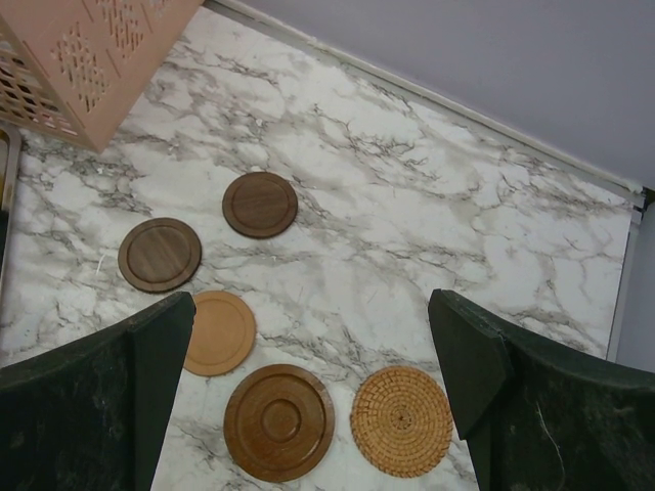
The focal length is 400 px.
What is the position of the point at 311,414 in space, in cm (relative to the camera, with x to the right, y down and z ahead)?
(-1.8, 16.9, 40.4)

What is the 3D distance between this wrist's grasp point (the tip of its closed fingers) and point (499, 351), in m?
0.074

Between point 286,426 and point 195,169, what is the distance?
0.317 metres

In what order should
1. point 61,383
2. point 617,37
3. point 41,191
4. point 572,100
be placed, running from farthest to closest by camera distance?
point 572,100
point 41,191
point 617,37
point 61,383

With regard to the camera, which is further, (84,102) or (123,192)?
(123,192)

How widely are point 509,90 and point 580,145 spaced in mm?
133

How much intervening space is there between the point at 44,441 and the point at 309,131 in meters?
0.508

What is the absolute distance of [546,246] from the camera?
51.6cm

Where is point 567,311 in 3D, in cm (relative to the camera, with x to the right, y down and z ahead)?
(28.9, 7.8, 48.5)

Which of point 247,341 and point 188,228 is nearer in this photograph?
point 247,341

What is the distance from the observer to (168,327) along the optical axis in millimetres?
125

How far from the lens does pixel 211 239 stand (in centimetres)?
46.9

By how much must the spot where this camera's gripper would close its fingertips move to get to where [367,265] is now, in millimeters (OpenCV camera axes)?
(52, 3, 330)

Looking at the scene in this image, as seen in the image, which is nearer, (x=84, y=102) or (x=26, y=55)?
(x=26, y=55)

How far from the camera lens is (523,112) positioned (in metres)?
0.561

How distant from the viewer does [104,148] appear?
49.6 centimetres

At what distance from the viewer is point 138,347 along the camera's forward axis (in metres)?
0.104

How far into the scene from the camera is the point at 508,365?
8.7 cm

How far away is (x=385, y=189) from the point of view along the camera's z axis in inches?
20.47

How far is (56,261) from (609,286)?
659mm

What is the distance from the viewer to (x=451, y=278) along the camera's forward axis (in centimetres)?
48.4

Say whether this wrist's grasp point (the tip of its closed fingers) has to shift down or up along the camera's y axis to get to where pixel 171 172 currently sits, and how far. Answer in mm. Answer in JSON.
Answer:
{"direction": "up", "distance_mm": 111}

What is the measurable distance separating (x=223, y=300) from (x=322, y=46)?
0.408m

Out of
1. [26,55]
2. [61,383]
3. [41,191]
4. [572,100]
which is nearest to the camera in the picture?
[61,383]

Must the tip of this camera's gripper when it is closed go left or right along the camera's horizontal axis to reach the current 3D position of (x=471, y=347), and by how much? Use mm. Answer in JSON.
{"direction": "right", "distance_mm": 45}

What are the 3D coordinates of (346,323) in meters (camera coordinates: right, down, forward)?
(0.019, 0.085, 0.450)

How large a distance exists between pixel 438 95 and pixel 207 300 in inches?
17.03
